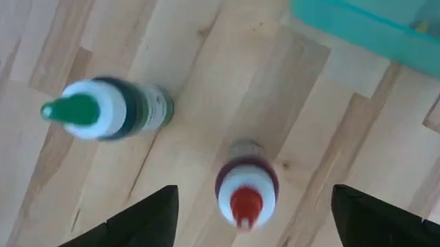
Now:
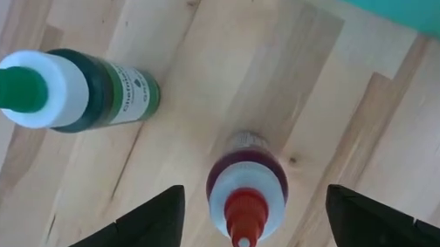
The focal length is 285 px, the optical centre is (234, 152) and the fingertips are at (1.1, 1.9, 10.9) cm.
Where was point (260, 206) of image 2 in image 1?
[257, 202]
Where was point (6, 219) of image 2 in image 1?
[36, 211]
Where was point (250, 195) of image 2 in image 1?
[249, 193]
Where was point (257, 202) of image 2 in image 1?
[255, 198]
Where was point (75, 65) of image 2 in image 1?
[118, 91]
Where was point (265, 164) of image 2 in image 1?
[262, 168]
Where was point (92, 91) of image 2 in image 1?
[128, 110]
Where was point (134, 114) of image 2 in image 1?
[154, 125]
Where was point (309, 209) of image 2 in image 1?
[299, 207]
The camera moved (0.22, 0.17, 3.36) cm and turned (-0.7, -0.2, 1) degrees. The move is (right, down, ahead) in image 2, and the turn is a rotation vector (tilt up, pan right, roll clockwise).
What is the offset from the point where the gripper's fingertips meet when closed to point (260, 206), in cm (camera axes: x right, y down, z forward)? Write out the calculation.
Match in image 1: (257, 202)
Lens distortion: small
Corrected for the turn = (257, 202) rotated by (0.7, 0.2, -1) degrees = (259, 198)
Shift in y = 198 - 206 = -8 px, too small to triangulate
Depth: about 9.2 cm
Right of the camera = (x - centre x) * depth / focal length = (260 - 234) * 9.2 / 285 = 0.8 cm
Down from the camera = (y - centre y) * depth / focal length = (206 - 152) * 9.2 / 285 = 1.7 cm
Offset = (right, down, depth) - fingertips = (0.8, 1.7, 9.2) - (1.1, 1.9, 10.9) = (-0.3, -0.2, -1.7) cm
Between the fingers? yes
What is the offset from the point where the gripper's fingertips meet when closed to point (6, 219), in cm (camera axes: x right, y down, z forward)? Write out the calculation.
Match in image 1: (36, 211)
Lens distortion: small
Corrected for the turn = (36, 211) rotated by (0.7, 0.2, -1) degrees = (39, 211)
Shift in x = 39 - 6 = 33 px
Pixels from centre = 39 - 234 = -195 px
Depth = (focal length * move right - pixels from centre * move ahead) / shift = (285 * 0.22 - (-195) * 3.36) / 33 = (62.7 - (-655.2)) / 33 = 717.9 / 33 = 21.8 cm
Right of the camera: about -17.7 cm
Down from the camera: about 5.2 cm
Offset = (right, down, depth) - fingertips = (-17.7, 5.2, 21.8) - (1.1, 1.9, 10.9) = (-18.8, 3.3, 10.9) cm
Between the fingers? no
